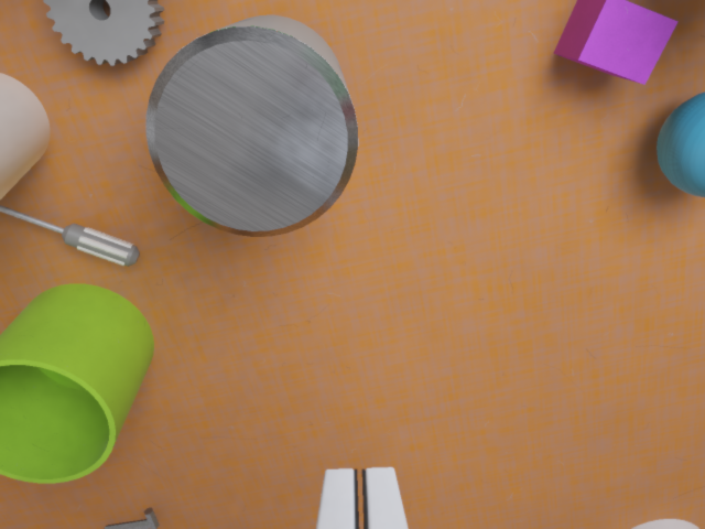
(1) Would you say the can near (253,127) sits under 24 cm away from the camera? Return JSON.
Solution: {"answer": true}
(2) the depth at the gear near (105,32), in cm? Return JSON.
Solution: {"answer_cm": 25.8}
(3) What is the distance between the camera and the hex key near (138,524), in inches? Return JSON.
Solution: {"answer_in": 16.4}
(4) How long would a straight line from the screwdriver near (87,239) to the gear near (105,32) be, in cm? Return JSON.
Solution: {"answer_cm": 11.1}
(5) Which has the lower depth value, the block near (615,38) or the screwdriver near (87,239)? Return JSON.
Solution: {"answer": "block"}
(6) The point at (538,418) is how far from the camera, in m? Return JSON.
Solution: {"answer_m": 0.401}
